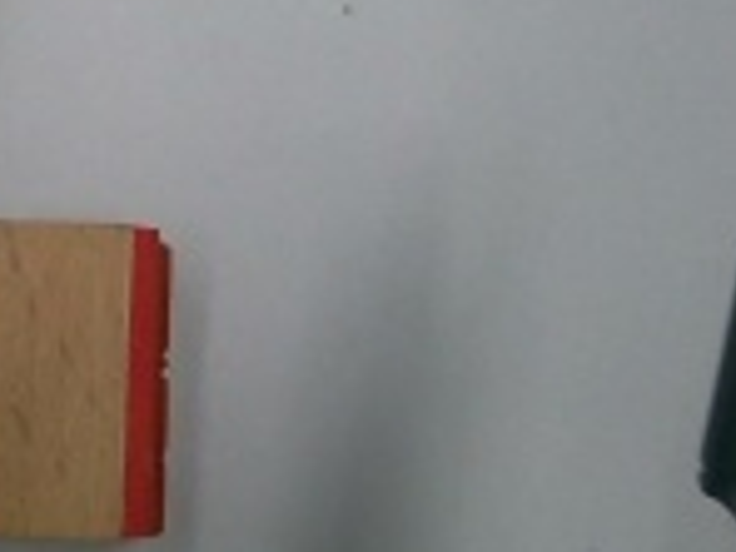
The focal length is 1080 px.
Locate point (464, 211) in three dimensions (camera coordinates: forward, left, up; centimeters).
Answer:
(15.0, -1.2, 0.9)

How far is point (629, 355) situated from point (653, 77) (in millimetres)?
39

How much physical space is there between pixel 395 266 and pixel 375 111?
0.83 inches

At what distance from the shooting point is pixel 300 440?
139 mm

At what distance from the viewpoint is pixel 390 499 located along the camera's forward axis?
5.55 inches

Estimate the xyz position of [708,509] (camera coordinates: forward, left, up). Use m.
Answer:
(0.151, -0.041, -0.029)

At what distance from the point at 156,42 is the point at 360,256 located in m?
0.040

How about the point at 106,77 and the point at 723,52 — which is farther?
the point at 723,52

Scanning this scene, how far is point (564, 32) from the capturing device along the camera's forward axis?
0.519 feet

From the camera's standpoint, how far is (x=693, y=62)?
0.162 metres

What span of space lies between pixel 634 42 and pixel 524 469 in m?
0.061

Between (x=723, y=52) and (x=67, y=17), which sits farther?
(x=723, y=52)

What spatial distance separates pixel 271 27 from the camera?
0.148 m

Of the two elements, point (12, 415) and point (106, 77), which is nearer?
point (12, 415)

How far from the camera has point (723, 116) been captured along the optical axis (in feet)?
0.529

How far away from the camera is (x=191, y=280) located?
139 mm

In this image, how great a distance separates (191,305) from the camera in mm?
139

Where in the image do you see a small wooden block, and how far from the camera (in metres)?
[47,380], 0.118 metres
